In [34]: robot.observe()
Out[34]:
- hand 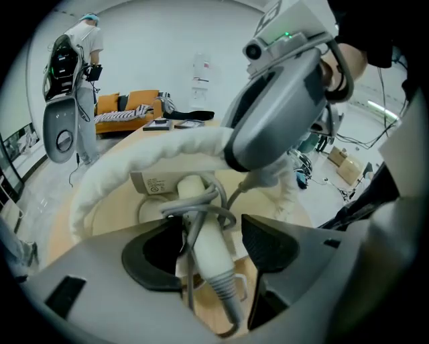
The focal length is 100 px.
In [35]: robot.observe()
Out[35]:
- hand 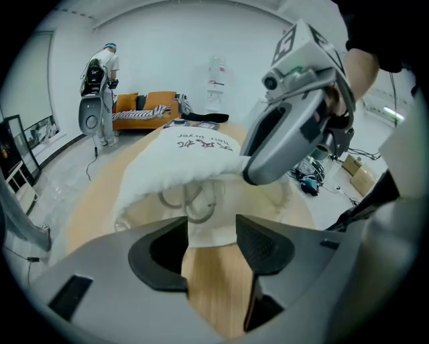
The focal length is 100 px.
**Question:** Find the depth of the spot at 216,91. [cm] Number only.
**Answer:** 125.4

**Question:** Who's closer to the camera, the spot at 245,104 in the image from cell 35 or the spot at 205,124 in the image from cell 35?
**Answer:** spot at 205,124 in the image from cell 35

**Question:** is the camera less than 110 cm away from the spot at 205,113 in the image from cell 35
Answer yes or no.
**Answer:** No

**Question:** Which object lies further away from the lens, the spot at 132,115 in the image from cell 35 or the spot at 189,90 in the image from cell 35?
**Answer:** spot at 189,90 in the image from cell 35

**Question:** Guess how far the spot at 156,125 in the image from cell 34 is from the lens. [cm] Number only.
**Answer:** 37.2

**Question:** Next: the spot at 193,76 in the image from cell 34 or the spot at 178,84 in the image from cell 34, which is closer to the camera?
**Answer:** spot at 193,76 in the image from cell 34

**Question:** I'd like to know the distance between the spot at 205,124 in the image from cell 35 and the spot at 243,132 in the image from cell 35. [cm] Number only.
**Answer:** 20.7

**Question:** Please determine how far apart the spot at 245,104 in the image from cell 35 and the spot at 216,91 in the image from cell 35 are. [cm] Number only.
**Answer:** 62.3

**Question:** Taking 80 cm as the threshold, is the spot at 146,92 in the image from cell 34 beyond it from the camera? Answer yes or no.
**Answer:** Yes

